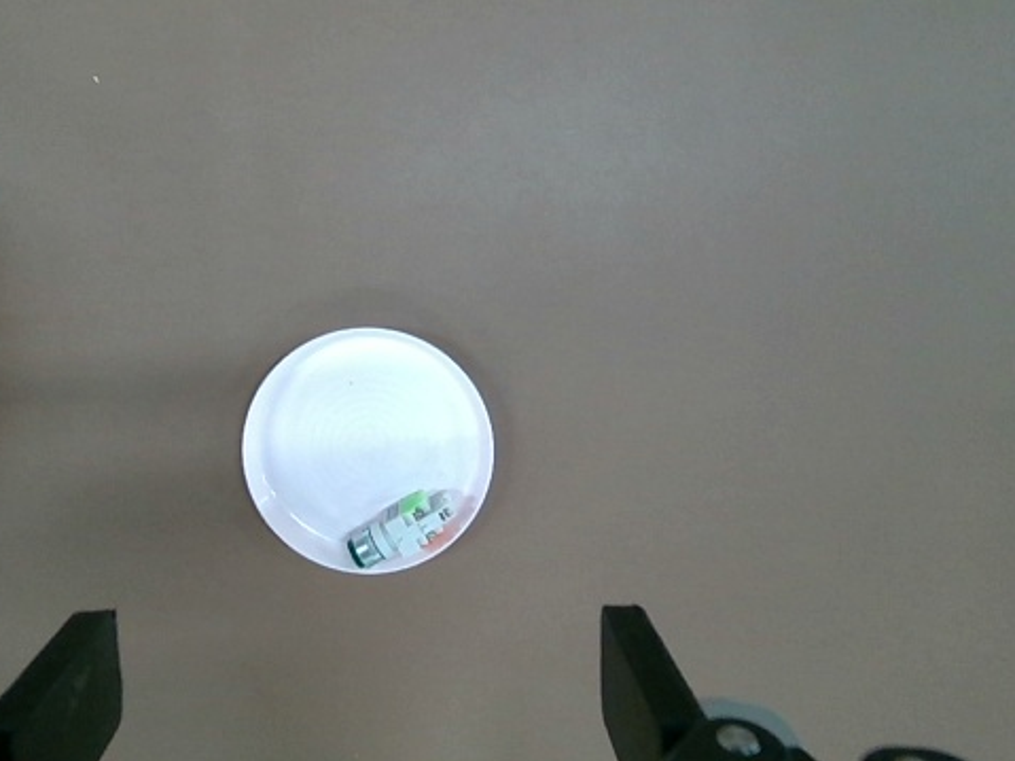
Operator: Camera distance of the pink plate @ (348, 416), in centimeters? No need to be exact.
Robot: roughly 61 centimeters
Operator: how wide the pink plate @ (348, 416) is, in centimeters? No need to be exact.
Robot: roughly 19 centimeters
